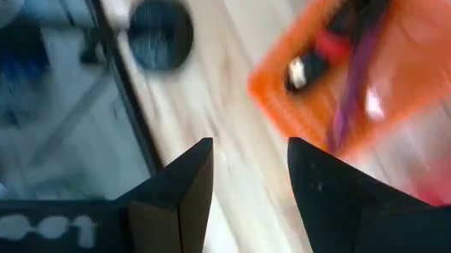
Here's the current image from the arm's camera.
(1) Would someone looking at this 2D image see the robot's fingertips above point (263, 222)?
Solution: yes
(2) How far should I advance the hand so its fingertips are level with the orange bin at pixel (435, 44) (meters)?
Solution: 0.127 meters
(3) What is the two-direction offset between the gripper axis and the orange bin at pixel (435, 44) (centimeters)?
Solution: right: 15.6 centimeters; up: 2.4 centimeters
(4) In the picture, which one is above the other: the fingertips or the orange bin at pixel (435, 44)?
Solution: the orange bin at pixel (435, 44)
